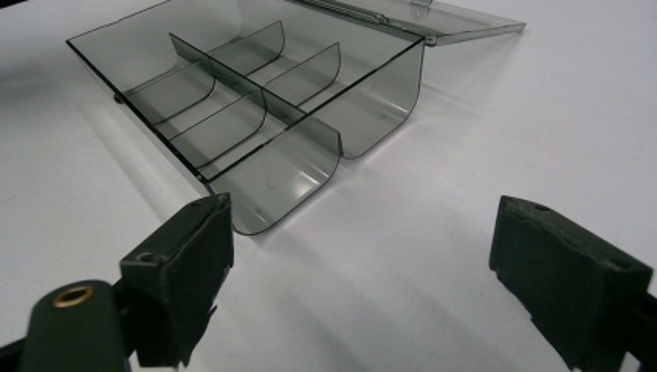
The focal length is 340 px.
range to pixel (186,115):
21.9 cm
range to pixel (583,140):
16.5 cm
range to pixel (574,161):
15.7 cm
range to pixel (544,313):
7.3 cm
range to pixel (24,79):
28.6 cm
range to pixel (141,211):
17.1 cm
